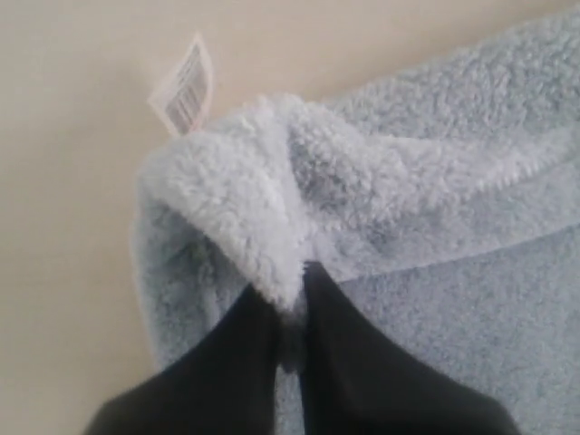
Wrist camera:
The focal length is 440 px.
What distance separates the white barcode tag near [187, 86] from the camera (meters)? 0.15 meters
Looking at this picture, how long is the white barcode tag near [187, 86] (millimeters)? 27 millimeters
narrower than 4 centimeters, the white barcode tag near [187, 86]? Yes
